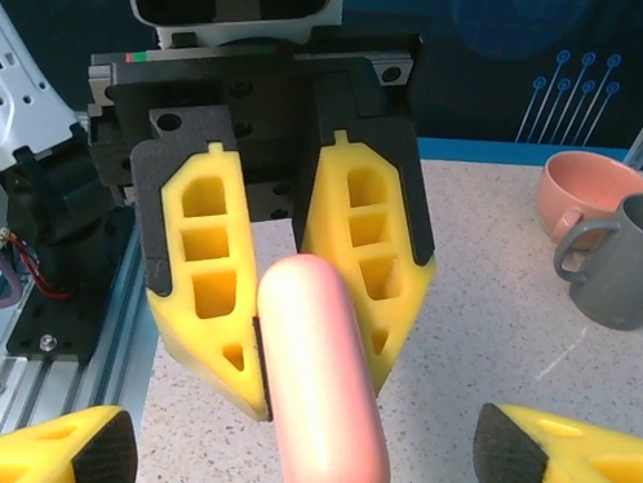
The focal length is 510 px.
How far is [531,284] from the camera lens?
1.805ft

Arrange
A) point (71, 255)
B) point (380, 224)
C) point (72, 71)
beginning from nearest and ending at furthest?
point (380, 224) < point (71, 255) < point (72, 71)

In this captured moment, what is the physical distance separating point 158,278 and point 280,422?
42mm

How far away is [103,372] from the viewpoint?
1.367ft

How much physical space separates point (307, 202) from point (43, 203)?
11.79 inches

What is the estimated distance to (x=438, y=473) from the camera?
38.4 cm

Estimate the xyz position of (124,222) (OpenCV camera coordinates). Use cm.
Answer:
(-21.0, -2.0, 52.8)

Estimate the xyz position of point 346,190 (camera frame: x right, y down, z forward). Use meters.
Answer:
(0.006, -0.013, 0.127)

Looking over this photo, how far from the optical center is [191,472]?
361 mm

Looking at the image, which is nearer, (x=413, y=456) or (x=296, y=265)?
(x=296, y=265)

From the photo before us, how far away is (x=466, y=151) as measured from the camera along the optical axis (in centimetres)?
75.8

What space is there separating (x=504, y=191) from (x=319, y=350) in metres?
0.634

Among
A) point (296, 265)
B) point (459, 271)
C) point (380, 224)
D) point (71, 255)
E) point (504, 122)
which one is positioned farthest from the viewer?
point (504, 122)

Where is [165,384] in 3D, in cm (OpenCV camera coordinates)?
(-12.9, 11.8, 41.1)

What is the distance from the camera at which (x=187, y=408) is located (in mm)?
397

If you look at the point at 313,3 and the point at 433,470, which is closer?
the point at 313,3

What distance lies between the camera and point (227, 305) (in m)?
0.122

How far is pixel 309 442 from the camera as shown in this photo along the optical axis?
0.094 metres

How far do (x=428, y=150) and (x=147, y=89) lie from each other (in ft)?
2.165

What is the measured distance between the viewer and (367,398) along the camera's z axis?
9.9 cm

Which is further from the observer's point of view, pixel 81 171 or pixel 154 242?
pixel 81 171

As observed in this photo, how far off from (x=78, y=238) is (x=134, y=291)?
90 mm
